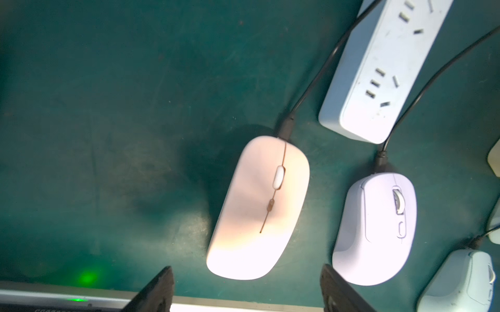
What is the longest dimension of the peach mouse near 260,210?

approx. 10.5 cm

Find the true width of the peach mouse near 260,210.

approx. 5.5 cm

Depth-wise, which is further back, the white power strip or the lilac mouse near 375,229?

the lilac mouse

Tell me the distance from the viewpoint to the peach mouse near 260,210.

approx. 12.1 cm

